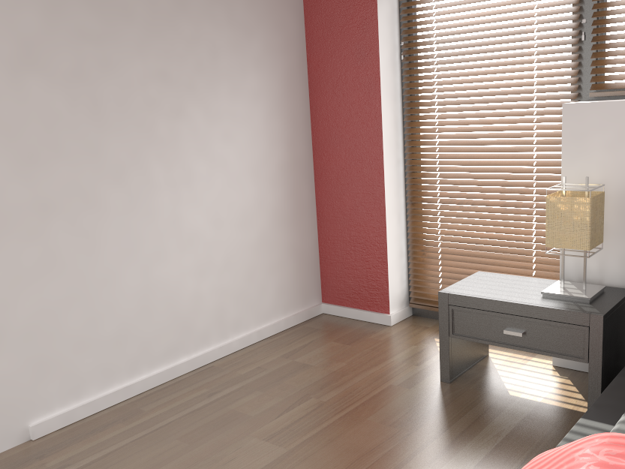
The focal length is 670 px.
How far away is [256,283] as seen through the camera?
3.66 meters

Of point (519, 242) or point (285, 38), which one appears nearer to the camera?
point (519, 242)

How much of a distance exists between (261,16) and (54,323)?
6.18 ft

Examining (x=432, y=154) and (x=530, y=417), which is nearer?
(x=530, y=417)

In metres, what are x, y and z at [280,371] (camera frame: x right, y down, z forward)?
(-0.15, 0.67, 3.23)

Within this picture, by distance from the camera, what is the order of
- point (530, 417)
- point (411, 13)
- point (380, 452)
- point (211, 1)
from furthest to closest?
point (411, 13) > point (211, 1) > point (530, 417) > point (380, 452)

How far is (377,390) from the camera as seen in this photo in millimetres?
2950

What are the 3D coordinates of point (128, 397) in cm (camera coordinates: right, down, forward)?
(-84, 74, 303)

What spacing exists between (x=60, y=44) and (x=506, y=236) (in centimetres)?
229

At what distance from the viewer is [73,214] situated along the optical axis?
2781 mm

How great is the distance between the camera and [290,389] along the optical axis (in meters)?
3.03

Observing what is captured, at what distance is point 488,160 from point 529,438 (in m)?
1.51

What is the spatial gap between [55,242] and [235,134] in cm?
112

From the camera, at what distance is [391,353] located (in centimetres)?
338

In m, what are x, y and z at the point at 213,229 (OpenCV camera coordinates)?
(-0.50, -0.03, 3.38)

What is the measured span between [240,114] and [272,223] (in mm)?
635

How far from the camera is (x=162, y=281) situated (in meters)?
3.16

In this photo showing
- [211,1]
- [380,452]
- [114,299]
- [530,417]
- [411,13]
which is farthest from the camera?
[411,13]

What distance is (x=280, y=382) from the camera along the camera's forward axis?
311cm

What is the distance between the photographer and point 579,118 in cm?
283

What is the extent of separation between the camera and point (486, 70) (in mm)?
3357

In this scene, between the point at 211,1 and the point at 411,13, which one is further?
the point at 411,13

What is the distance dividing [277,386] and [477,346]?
972 millimetres
